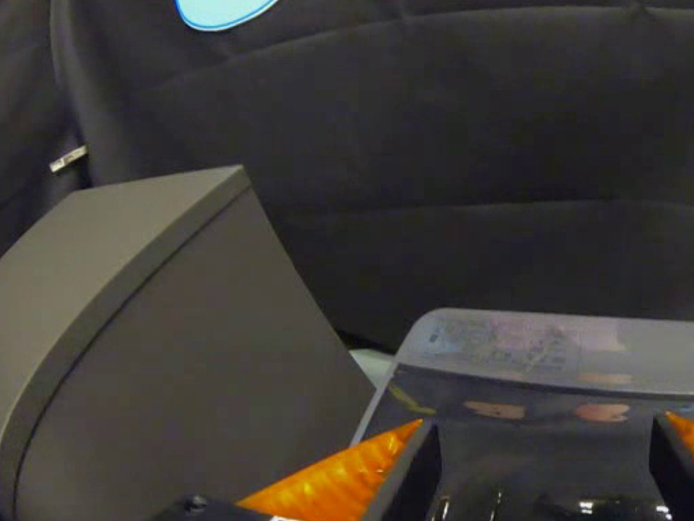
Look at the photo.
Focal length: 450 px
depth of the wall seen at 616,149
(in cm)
55.9 cm
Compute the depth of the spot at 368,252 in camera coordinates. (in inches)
36.3 in
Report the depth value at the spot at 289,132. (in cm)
80.1 cm
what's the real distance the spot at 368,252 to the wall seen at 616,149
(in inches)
21.0 in
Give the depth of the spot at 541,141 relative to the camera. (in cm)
61.0 cm
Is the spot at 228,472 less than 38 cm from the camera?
Yes
